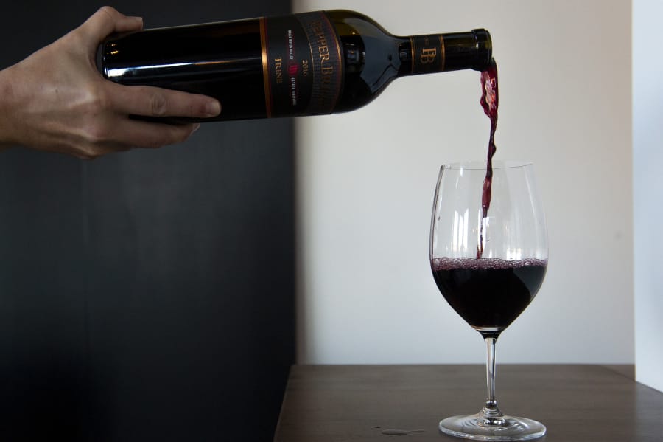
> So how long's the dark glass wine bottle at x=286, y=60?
Somewhere around 30.1 cm.
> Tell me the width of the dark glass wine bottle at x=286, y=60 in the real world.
I'd put it at 7.5 cm.
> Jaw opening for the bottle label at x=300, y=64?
Maybe 7.5 cm.
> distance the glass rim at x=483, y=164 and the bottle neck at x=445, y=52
The distance is about 10.6 cm.
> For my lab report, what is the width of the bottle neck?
2.8 cm, roughly.
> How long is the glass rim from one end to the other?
Roughly 6.9 cm.
